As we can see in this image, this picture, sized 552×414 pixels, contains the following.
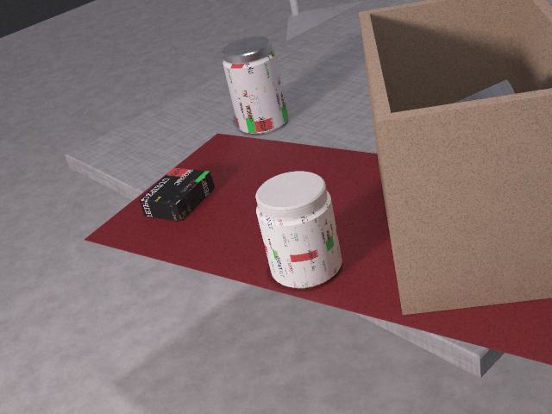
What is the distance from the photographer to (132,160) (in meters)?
1.147

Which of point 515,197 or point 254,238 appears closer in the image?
point 515,197

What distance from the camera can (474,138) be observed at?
2.005 feet

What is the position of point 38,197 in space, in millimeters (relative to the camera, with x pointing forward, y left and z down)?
(2815, 940, -39)

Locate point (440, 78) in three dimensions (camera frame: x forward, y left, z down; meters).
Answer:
(0.887, -0.205, -0.160)

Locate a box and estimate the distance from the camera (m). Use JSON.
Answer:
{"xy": [177, 194], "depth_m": 0.962}

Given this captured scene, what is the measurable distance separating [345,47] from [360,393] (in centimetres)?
79.5

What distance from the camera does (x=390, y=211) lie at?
2.150 ft

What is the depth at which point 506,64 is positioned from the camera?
873mm

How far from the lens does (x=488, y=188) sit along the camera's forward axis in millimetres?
637

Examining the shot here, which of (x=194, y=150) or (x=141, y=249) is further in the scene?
(x=194, y=150)

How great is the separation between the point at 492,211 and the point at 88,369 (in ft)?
4.922

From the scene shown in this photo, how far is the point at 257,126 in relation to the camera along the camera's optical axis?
112.4 cm

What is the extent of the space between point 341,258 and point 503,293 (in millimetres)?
183

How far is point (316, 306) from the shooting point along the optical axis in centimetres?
194.2

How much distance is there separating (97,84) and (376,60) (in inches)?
129.42

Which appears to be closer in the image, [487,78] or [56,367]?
[487,78]

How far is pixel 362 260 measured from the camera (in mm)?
811
